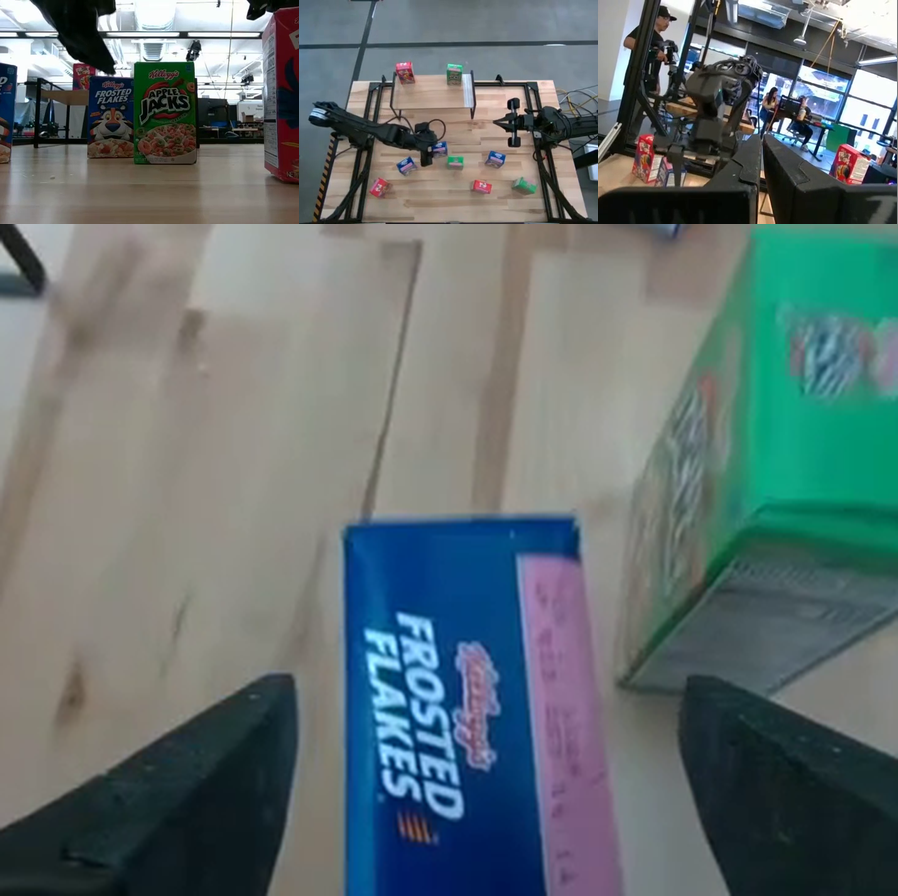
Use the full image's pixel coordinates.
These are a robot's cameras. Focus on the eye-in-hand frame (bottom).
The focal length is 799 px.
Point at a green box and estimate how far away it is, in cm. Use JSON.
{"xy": [806, 440], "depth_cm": 14.0}
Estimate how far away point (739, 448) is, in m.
0.15
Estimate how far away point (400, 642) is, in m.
0.13
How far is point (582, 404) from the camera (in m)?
0.29
